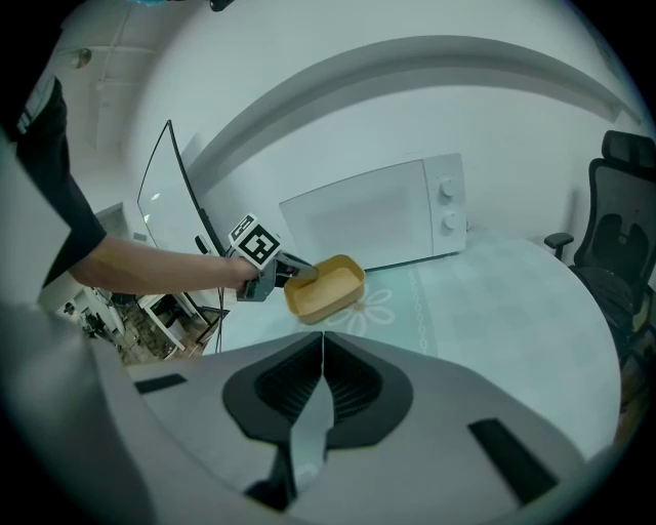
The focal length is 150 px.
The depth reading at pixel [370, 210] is thirty-four centimetres.
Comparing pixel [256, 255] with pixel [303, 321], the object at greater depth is pixel [303, 321].
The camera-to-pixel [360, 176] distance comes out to thirty-one centimetres.
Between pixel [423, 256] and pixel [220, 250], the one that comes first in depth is pixel [423, 256].
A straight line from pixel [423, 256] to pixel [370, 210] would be nineteen centimetres long.
